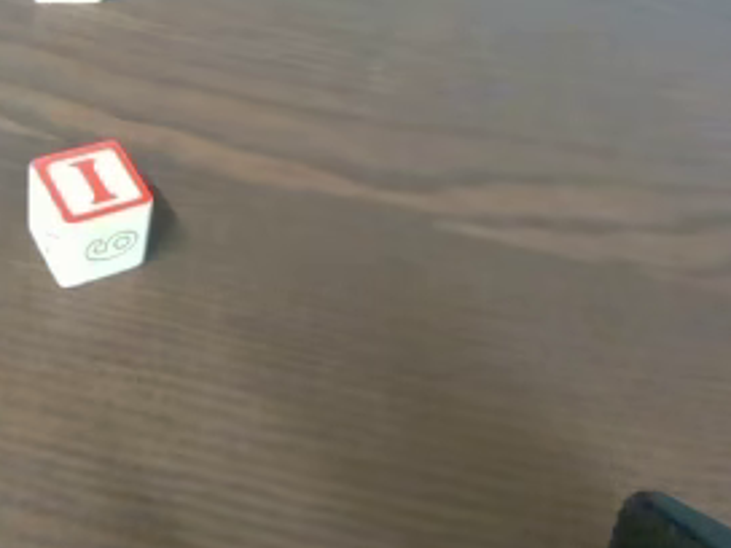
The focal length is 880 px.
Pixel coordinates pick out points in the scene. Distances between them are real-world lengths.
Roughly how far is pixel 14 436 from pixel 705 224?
0.901 ft

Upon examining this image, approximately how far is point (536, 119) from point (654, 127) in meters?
0.054

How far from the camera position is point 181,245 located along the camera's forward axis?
288 millimetres

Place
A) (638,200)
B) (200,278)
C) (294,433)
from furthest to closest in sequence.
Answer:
(638,200), (200,278), (294,433)

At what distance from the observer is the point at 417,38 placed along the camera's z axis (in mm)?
408

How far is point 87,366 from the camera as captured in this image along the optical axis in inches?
9.79

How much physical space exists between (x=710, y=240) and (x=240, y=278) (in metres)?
0.188

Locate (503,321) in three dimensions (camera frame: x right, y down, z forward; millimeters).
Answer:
(44, 15, 309)

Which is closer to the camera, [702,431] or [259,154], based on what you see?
[702,431]

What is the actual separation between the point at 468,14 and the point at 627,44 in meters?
0.077

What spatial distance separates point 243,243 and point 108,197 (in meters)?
0.057

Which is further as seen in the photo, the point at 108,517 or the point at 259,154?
the point at 259,154

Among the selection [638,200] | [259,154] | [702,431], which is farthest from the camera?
[638,200]

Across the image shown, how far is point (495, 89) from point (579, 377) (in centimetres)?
14.7

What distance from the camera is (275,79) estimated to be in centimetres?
36.1

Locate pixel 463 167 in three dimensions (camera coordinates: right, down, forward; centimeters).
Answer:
(3.6, -4.2, 35.5)

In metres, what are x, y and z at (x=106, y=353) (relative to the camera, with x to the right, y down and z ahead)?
(-0.077, 0.024, 0.253)

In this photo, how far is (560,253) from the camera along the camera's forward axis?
1.112ft

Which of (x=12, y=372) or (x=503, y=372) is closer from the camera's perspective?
(x=12, y=372)

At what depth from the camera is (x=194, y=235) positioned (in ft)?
0.963

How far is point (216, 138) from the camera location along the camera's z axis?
1.076 ft

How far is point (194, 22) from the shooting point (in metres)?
0.372

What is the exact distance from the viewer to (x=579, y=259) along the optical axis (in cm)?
33.9
